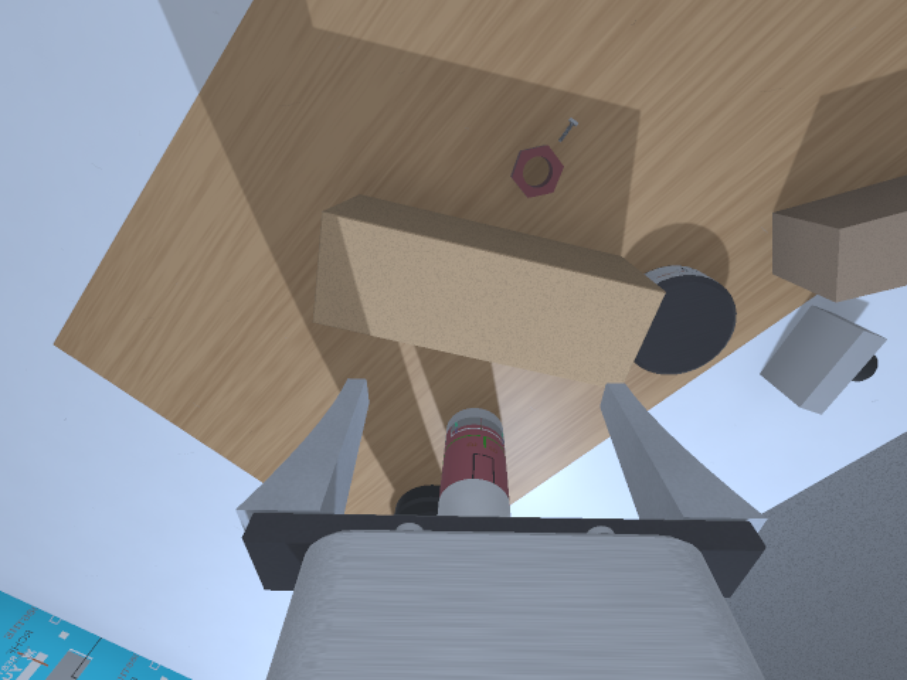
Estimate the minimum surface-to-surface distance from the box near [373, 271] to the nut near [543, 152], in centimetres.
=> 2.8
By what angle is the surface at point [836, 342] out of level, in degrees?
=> 90
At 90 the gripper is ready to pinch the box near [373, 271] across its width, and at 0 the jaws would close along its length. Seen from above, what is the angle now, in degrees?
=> 12
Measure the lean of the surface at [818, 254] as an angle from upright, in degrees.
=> 0
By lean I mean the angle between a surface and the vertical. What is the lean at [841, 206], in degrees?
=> 0
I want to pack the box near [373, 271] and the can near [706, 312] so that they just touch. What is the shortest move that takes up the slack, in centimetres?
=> 1.0
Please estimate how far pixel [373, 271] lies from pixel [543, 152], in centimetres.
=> 14.7
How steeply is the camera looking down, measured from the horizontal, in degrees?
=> 65
